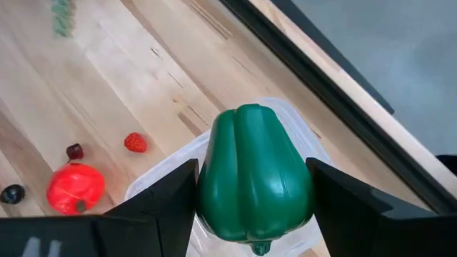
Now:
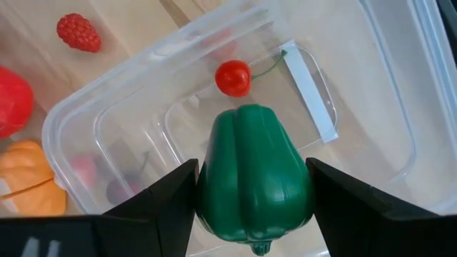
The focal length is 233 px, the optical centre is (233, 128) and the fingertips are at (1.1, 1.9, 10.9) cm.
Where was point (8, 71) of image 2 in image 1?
[91, 168]
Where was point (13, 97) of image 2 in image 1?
[93, 183]
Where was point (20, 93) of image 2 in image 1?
[96, 181]
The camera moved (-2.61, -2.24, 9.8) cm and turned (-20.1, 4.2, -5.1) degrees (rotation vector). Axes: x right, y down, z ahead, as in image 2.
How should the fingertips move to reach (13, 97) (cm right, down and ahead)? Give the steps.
In image 1: (93, 183)
Lens distortion: small
Corrected for the turn = (93, 183) rotated by (20.1, -4.2, 5.1) degrees = (70, 87)
Shift in x = 70 - 13 = 57 px
Pixels from centre = 70 - 233 = -163 px
Depth = (focal length * move right - pixels from centre * move ahead) / shift = (233 * (-2.61) - (-163) * 9.8) / 57 = (-608.13 - (-1597.4)) / 57 = 989.27 / 57 = 17.4 cm
Right of the camera ~ -16.6 cm
Down from the camera ~ -2.4 cm
Offset = (right, down, depth) - fingertips = (-16.6, -2.4, 17.4) - (1.1, 1.9, 10.9) = (-17.7, -4.3, 6.5) cm
Between the fingers? no
